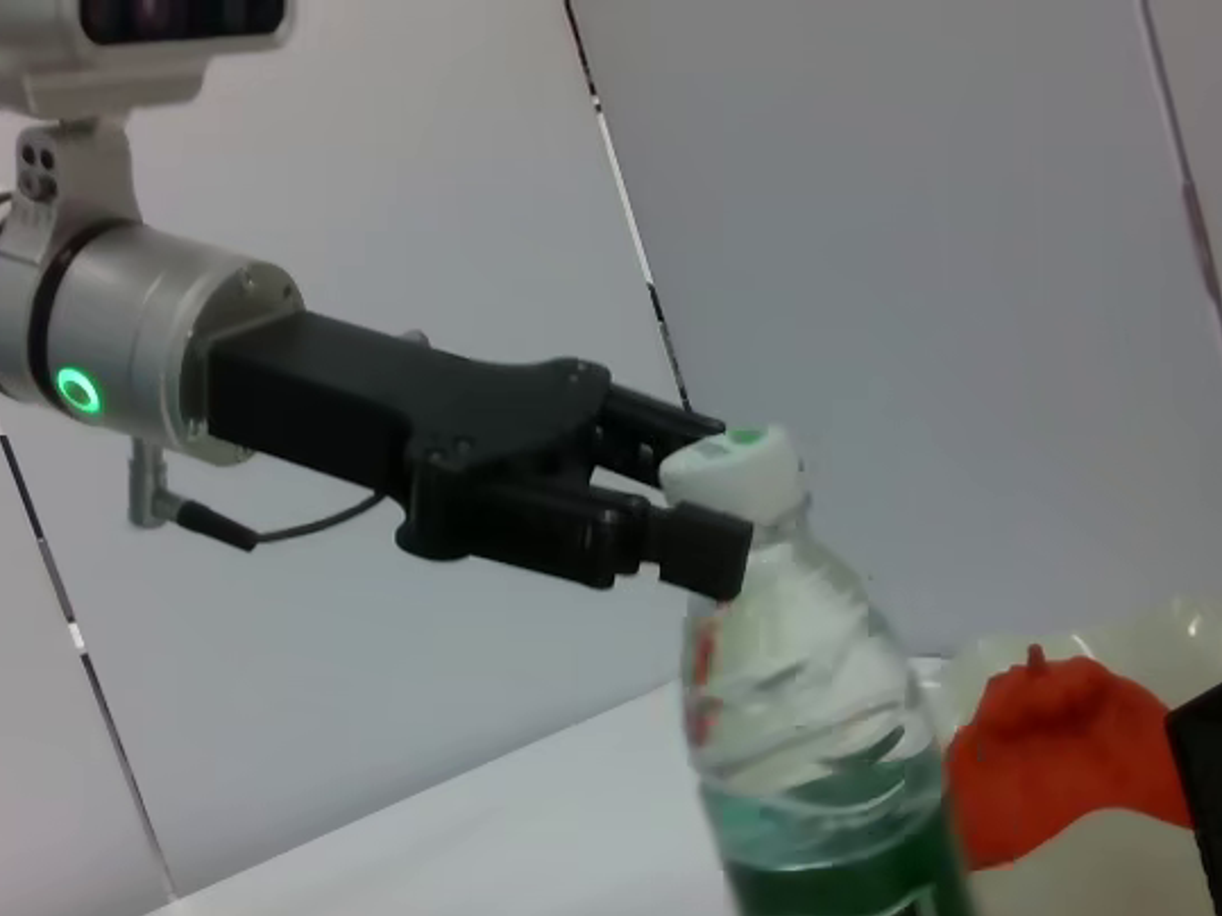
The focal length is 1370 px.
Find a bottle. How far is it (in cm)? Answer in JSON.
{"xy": [808, 719], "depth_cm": 34.0}
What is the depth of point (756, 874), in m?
0.353
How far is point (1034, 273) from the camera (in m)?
0.628
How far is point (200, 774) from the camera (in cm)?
79.9
